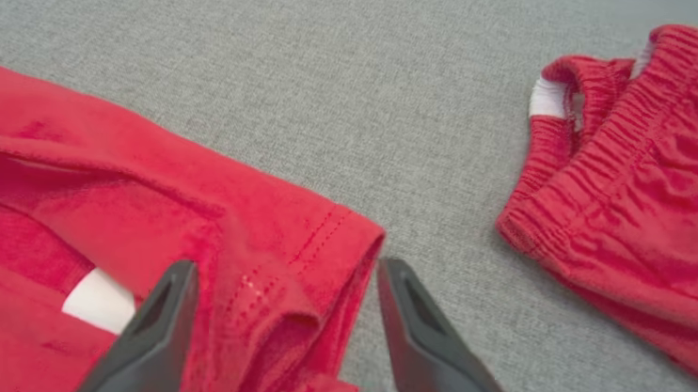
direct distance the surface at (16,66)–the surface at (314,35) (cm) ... 13
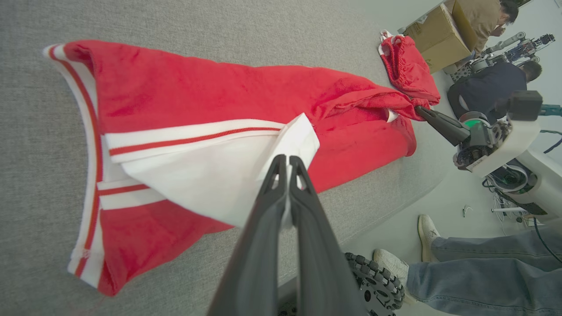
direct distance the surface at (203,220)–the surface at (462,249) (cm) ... 72
